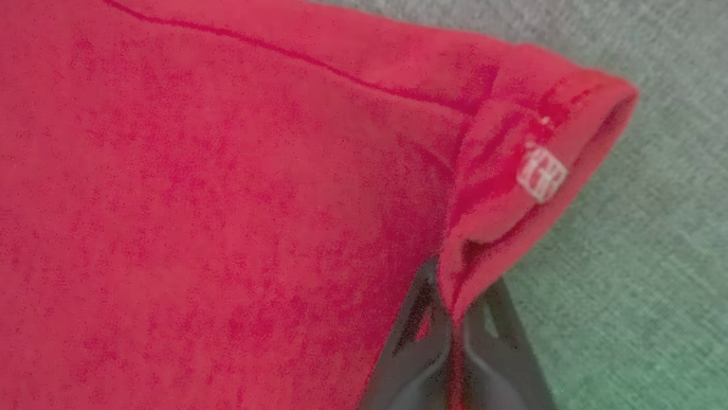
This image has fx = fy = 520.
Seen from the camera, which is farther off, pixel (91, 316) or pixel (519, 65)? Pixel (91, 316) is the farther one.
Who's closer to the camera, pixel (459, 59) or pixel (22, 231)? Pixel (459, 59) is nearer the lens.
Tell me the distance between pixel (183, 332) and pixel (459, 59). Straight line: 3.1 inches.
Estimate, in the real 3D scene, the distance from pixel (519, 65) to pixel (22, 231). Around 4.2 inches.
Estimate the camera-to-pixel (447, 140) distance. It's roughly 3.9 inches from the lens.
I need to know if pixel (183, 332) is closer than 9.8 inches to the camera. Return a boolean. true
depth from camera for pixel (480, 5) Its depth is about 4.0 inches.
